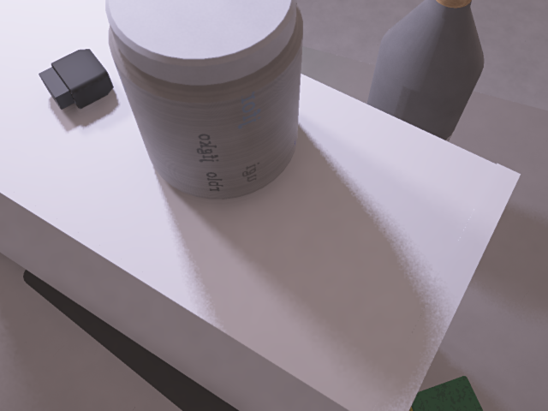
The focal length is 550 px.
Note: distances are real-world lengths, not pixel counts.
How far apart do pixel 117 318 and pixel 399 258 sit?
298 mm

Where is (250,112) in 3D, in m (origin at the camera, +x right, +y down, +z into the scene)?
(-0.010, -0.041, 0.242)

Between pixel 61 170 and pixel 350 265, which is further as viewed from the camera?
pixel 61 170

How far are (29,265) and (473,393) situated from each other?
45.5 centimetres

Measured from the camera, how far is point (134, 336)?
54.8 cm

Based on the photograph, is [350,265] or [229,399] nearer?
[350,265]

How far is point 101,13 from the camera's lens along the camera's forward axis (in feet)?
1.240

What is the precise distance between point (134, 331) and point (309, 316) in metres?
0.278

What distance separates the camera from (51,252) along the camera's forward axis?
389 mm

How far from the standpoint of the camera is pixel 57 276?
0.499 meters

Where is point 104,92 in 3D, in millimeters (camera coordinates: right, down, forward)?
(-104, -70, 337)

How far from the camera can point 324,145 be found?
0.325 meters

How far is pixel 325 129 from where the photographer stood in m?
0.330

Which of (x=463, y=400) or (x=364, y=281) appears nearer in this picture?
(x=364, y=281)

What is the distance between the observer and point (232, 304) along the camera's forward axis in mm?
279

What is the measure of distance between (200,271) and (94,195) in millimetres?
78

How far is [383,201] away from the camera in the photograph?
1.006ft
